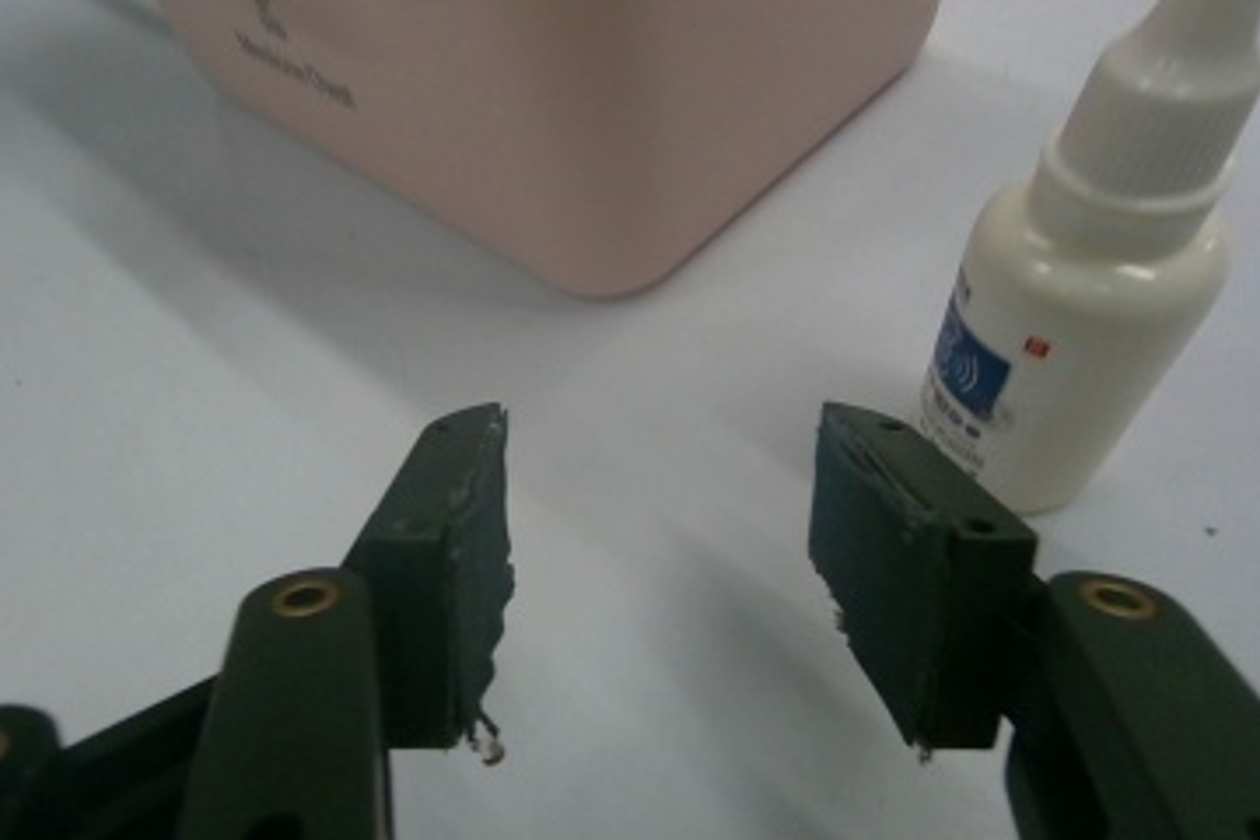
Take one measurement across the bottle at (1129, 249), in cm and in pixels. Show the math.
Physical span ≈ 2.7 cm
Opposite edges: (1030, 179), (1209, 306)
Span in the image = √((1209 - 1030)² + (306 - 179)²) = 219 px
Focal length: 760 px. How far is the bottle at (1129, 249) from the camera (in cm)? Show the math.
Depth = focal length · physical span / span in the image = 760 · 2.7 / 219 = 9.4 cm
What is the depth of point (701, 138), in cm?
15.6
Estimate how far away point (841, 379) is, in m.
0.16
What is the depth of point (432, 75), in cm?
15.1
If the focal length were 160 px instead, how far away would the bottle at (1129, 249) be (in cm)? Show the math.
Depth = focal length · physical span / span in the image = 160 · 2.7 / 219 = 2.0 cm
